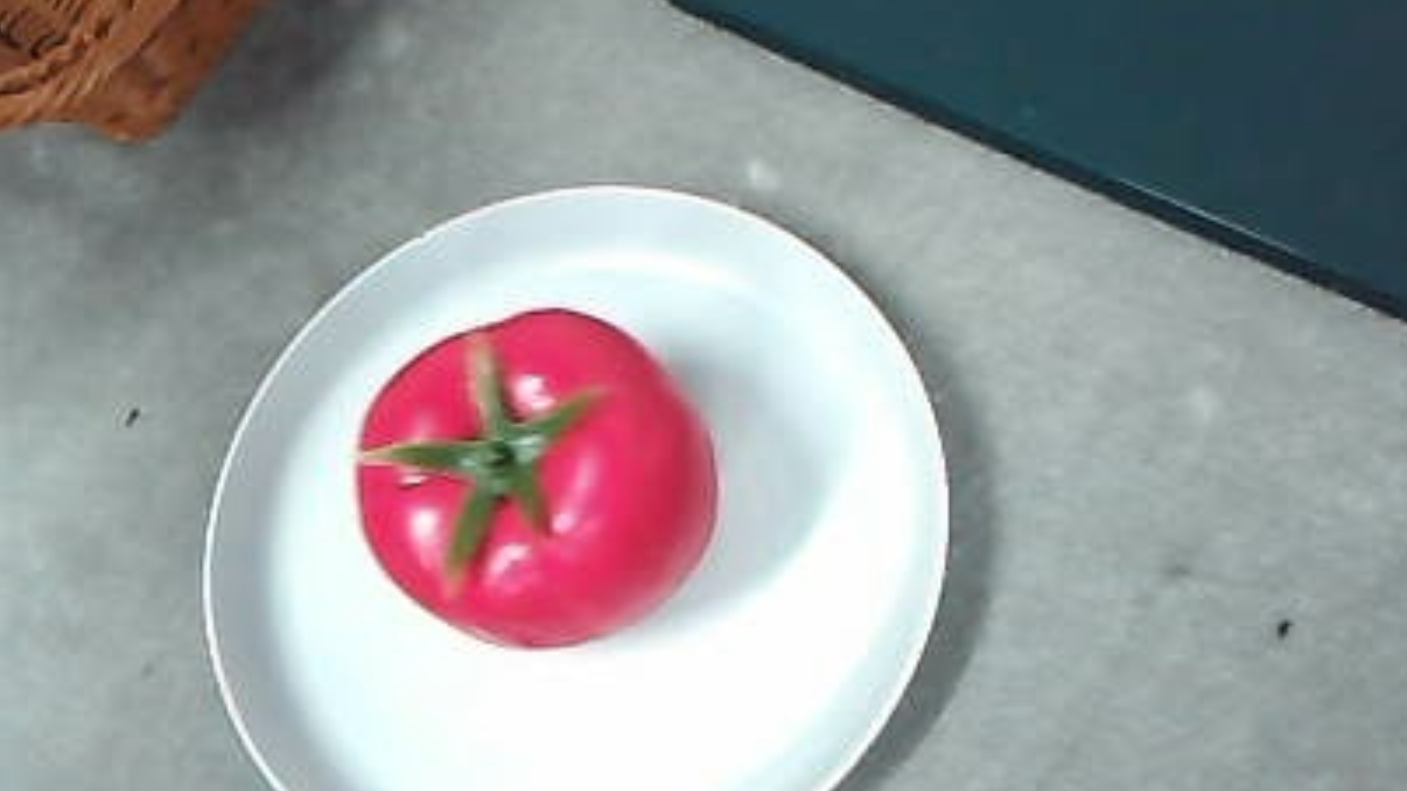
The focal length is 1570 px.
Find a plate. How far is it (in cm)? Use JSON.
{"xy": [757, 698], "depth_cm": 36.6}
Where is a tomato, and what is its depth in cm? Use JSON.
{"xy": [533, 477], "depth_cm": 34.6}
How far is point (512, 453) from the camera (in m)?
0.35
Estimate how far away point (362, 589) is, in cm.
40.7
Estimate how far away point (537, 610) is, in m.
0.35
